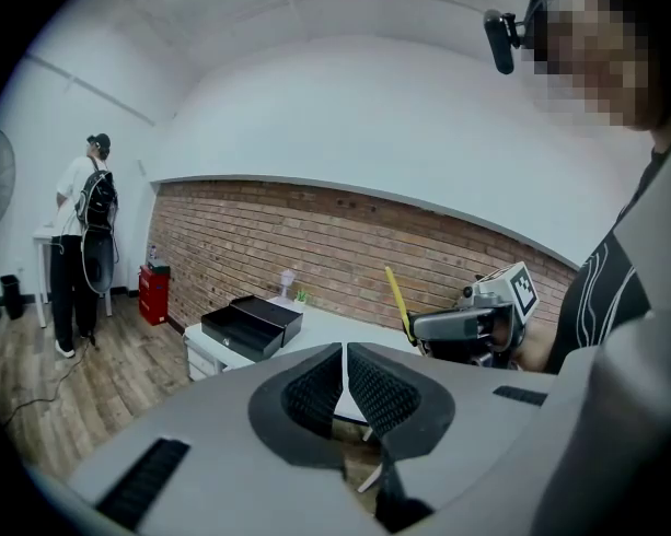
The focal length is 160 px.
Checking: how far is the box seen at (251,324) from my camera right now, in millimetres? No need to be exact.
530 mm.
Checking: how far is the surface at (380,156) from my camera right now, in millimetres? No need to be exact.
705 mm.
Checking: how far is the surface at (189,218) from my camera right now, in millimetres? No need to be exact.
1149 mm.
